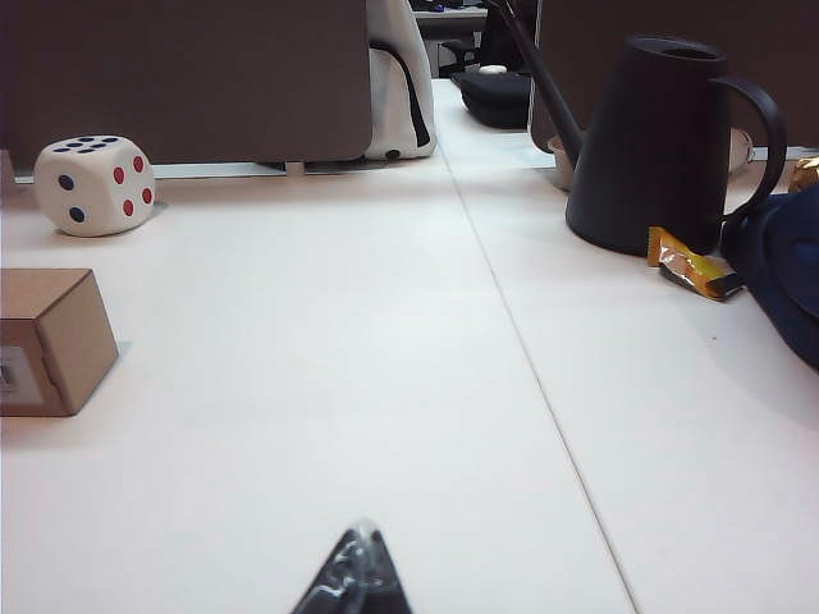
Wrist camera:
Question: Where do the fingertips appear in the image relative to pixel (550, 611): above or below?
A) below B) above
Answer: B

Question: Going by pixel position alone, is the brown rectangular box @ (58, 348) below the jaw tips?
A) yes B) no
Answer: B

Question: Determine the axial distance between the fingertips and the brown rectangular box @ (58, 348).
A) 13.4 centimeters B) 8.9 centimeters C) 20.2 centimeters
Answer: C

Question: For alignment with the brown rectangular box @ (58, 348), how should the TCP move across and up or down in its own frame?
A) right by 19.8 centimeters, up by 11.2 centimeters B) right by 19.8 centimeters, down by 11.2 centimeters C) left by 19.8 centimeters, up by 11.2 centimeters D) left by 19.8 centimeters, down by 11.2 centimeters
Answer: D

